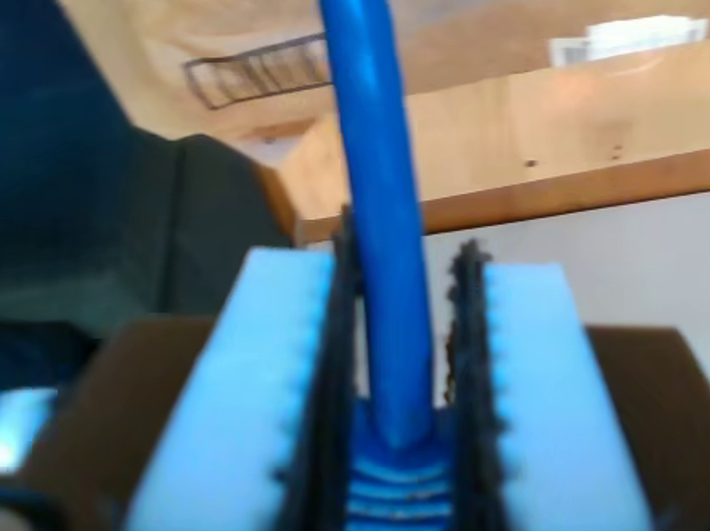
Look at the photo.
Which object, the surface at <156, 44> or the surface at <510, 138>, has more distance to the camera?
surface at <510, 138>
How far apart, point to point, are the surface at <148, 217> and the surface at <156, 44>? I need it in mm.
766
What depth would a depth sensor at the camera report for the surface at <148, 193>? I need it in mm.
1234
